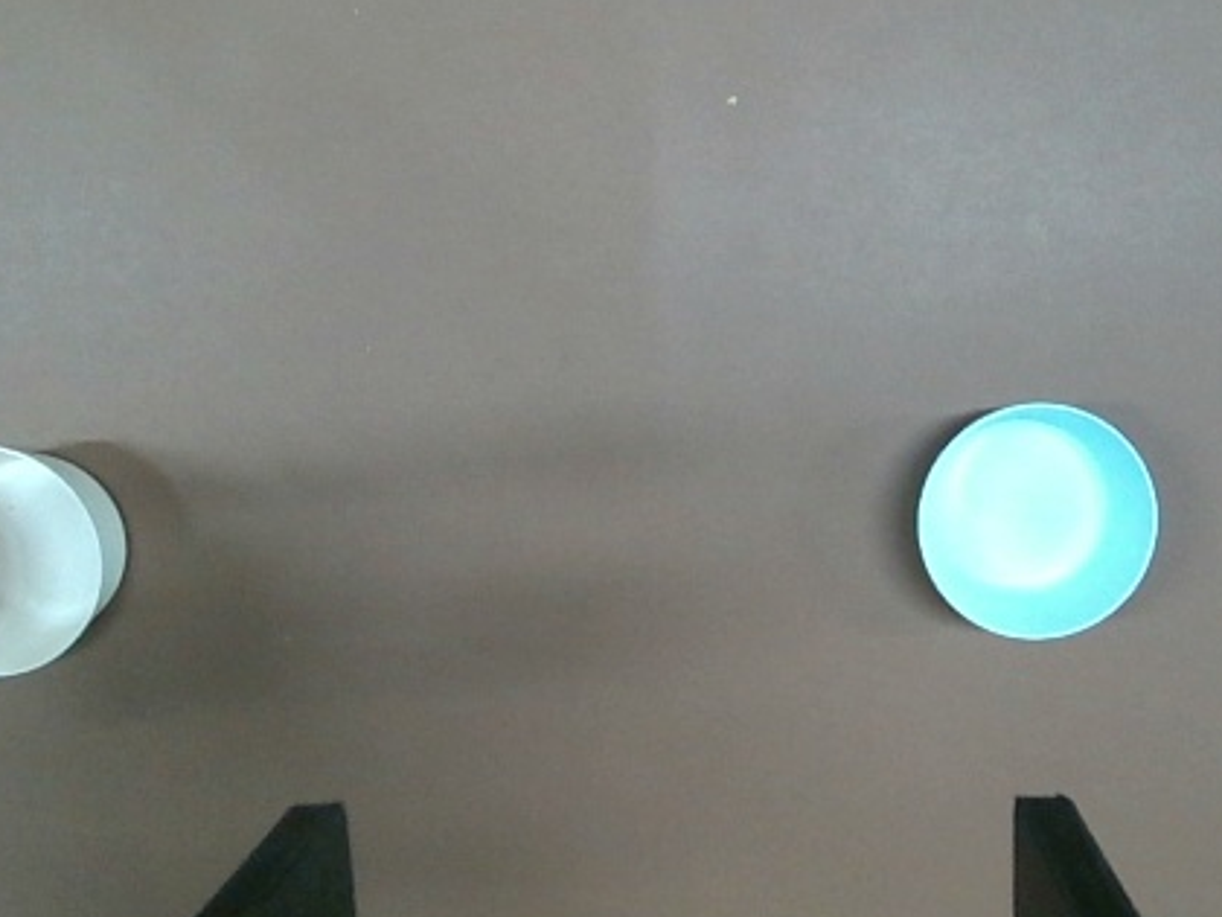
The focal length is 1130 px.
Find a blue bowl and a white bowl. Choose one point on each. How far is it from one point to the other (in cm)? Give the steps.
Blue bowl: pixel (1037, 519), depth ~ 59.5 cm
White bowl: pixel (10, 563), depth ~ 57.9 cm
Gap across the image ~ 53.6 cm
Depth gap = 59.5 - 57.9 = 1.6 cm
Distance = sqrt(gap across the image**2 + depth gap**2) = sqrt(53.6**2 + 1.6**2) = 53.6 cm
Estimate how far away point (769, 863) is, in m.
0.619
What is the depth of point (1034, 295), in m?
0.590
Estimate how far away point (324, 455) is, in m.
0.604
